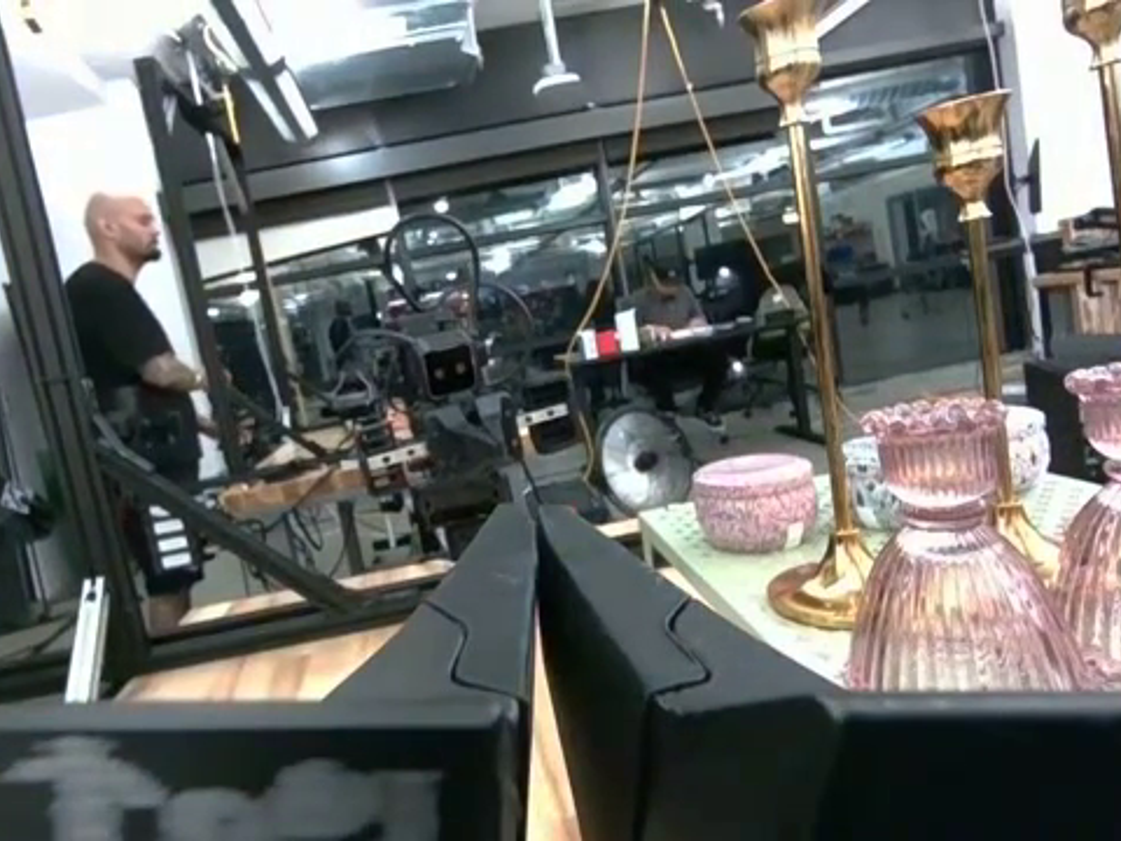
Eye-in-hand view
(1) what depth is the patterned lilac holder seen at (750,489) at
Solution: about 380 millimetres
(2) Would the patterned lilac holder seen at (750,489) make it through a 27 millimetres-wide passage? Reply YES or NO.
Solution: NO
